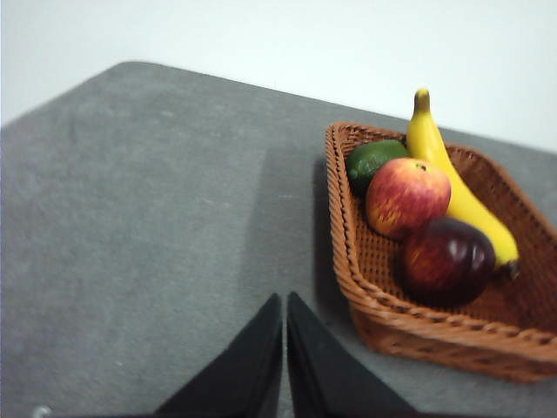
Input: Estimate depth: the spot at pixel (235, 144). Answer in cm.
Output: 48.3 centimeters.
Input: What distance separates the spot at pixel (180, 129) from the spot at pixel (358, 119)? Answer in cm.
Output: 31.4 centimeters.
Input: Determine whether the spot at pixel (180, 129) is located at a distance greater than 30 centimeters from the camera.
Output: Yep.
